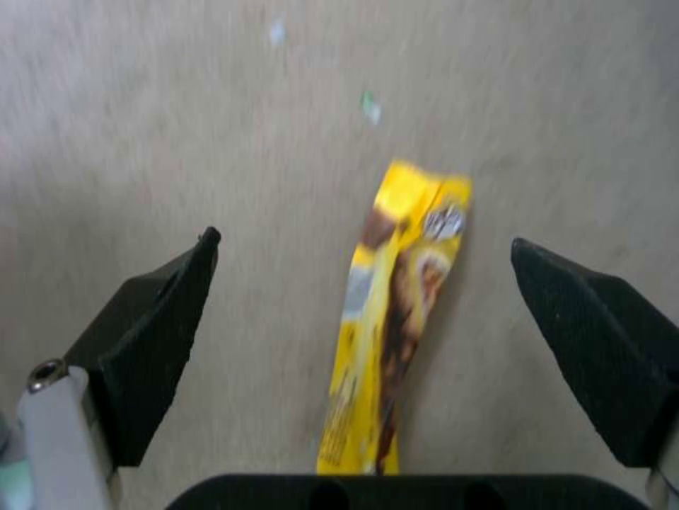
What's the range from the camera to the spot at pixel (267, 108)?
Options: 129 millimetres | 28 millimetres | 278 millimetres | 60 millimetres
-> 278 millimetres
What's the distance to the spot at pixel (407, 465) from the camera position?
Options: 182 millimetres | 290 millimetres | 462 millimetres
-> 182 millimetres
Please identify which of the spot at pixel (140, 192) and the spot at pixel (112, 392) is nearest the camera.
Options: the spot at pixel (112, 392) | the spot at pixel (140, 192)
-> the spot at pixel (112, 392)
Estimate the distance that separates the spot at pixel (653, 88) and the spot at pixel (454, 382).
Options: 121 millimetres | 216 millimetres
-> 216 millimetres
